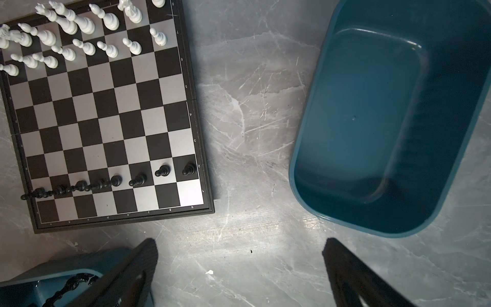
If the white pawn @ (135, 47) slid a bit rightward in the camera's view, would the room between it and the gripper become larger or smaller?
Smaller.
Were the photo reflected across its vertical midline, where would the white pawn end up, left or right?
Right.
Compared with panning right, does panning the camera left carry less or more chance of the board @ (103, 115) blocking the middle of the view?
More.
